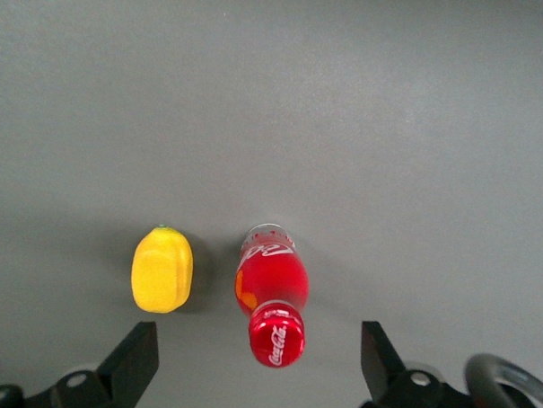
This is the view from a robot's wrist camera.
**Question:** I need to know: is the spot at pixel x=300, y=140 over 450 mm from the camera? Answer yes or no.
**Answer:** No.

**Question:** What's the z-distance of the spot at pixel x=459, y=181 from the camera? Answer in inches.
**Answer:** ~13.5 in.

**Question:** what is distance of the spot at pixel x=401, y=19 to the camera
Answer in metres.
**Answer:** ~0.321 m.

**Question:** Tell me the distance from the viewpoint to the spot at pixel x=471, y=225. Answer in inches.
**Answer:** ~13.8 in.

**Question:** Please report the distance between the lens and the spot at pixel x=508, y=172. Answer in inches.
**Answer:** ~13.6 in.

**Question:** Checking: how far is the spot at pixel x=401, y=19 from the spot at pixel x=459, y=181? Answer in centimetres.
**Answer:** ~16.6 cm.

